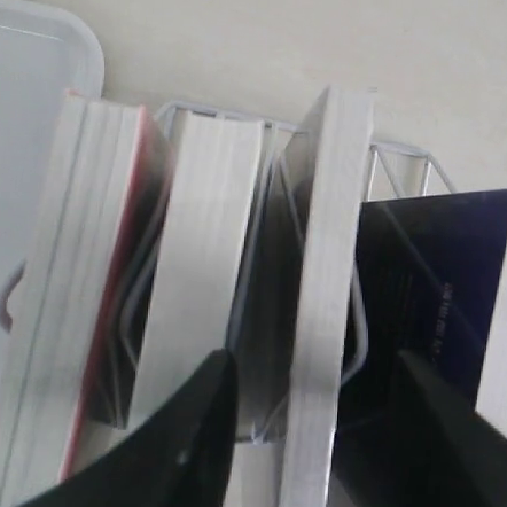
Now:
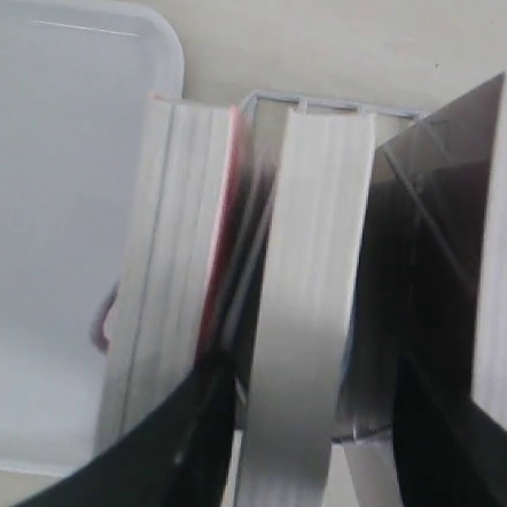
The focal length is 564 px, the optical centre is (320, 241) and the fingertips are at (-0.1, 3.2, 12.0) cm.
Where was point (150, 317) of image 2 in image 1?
[55, 291]
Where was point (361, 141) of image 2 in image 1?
[250, 143]
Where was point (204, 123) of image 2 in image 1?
[114, 119]
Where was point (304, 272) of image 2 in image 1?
[194, 255]
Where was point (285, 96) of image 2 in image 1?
[202, 108]
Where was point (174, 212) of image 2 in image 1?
[82, 199]
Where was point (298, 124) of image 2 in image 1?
[196, 124]
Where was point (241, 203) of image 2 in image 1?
[146, 197]
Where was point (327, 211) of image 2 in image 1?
[217, 202]
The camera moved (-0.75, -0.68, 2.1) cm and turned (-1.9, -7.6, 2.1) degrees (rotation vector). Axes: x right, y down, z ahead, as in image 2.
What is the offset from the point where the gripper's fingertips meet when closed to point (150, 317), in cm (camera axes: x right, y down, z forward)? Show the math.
Same point in image 1: (55, 291)
Lens distortion: small
Without the rotation = (55, 291) rotated by (1.9, 7.6, -2.1) degrees = (144, 278)
Parallax in y = 278 - 317 = -39 px
Pixels from centre = 278 - 241 = 37 px
Depth = (focal length × move down - pixels from centre × move ahead) / parallax = (564 × (-0.68) - 37 × 2.1) / (-39) = (-383.52 - 77.7) / (-39) = -461.22 / (-39) = 11.8 cm
Right of the camera = (x - centre x) × depth / focal length = (150 - 320) × 11.8 / 564 = -3.6 cm
Down from the camera = (y - centre y) × depth / focal length = (317 - 241) × 11.8 / 564 = 1.6 cm
From the fingertips = (right, down, depth) - fingertips = (-3.6, 1.6, 11.8) - (-0.1, 3.2, 12.0) = (-3.5, -1.6, -0.2) cm
Would closing now pinch that exact spot? maybe
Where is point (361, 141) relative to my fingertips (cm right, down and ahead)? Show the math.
Same point in image 1: (250, 143)
Lens distortion: small
Without the rotation = (250, 143) rotated by (1.9, 7.6, -2.1) degrees = (321, 126)
Parallax in x = 321 - 361 = -40 px
Pixels from centre = 321 - 320 = 1 px
Depth = (focal length × move right - pixels from centre × move ahead) / parallax = (564 × (-0.75) - 1 × 2.1) / (-40) = (-423 - 2.1) / (-40) = -425.1 / (-40) = 10.6 cm
Right of the camera = (x - centre x) × depth / focal length = (361 - 320) × 10.6 / 564 = 0.8 cm
Down from the camera = (y - centre y) × depth / focal length = (141 - 241) × 10.6 / 564 = -1.9 cm
From the fingertips = (right, down, depth) - fingertips = (0.8, -1.9, 10.6) - (-0.1, 3.2, 12.0) = (0.9, -5.1, -1.4) cm
Would closing now pinch that exact spot? no
